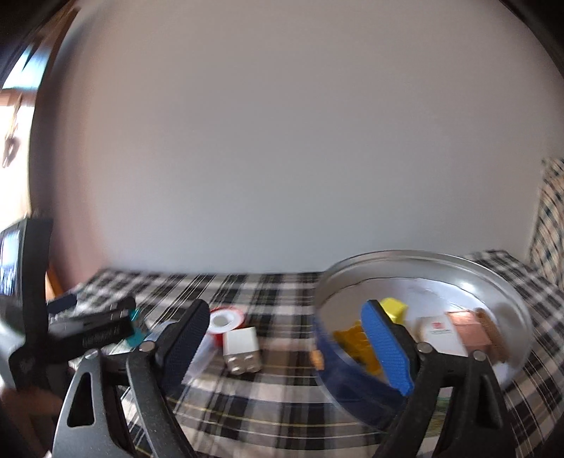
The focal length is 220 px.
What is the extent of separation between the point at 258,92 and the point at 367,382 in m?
0.429

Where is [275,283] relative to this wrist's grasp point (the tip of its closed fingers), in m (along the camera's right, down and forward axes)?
(-0.016, 0.036, 0.249)

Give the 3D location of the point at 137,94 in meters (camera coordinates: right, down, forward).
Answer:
(-0.343, -0.345, 0.326)

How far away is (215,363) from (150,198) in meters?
0.372

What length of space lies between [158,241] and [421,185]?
0.561 metres

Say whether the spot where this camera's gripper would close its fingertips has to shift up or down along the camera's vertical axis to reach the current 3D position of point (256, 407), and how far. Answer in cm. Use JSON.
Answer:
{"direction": "down", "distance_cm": 11.0}

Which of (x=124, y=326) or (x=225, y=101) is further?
(x=225, y=101)

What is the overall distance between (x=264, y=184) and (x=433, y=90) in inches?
15.88

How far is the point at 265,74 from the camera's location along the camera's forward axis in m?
0.306

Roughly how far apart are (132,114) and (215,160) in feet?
0.875

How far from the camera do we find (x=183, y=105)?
0.335m

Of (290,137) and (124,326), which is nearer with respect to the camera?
(124,326)

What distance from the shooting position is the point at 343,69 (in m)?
0.287

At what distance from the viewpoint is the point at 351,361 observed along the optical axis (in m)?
0.123

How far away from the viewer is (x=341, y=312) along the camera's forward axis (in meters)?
0.260

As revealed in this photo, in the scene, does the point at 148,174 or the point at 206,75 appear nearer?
the point at 206,75

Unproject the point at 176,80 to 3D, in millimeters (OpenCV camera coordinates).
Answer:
(-225, -340, 315)

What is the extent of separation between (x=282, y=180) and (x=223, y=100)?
19.4 cm

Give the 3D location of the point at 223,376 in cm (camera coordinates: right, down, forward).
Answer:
(-6.3, 13.8, 18.7)

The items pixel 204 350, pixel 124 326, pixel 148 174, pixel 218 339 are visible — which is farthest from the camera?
pixel 148 174

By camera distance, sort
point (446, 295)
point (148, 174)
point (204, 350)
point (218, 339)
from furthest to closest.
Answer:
point (148, 174), point (446, 295), point (218, 339), point (204, 350)

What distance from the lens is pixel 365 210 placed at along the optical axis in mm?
372

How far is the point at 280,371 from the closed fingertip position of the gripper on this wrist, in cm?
11.4

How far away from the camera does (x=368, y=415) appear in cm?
11.5

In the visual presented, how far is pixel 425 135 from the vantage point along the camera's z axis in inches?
12.28

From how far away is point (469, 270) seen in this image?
23.1 centimetres

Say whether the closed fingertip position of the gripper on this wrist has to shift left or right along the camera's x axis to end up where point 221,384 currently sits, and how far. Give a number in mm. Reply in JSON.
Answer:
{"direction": "left", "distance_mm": 64}
